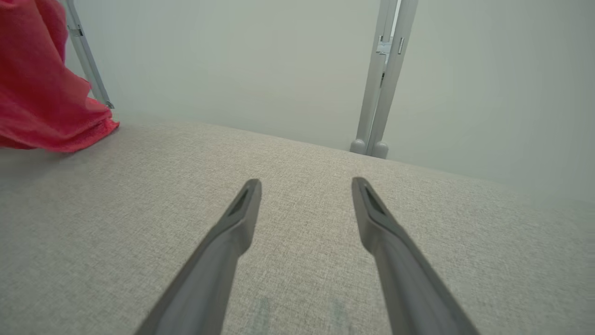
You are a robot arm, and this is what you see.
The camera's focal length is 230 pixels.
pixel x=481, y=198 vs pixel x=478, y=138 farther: pixel x=478, y=138
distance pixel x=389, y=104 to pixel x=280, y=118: 30 centimeters
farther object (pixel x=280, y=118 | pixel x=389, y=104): pixel x=280, y=118
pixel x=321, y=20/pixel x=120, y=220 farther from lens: pixel x=321, y=20
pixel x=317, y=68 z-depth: 58 centimeters
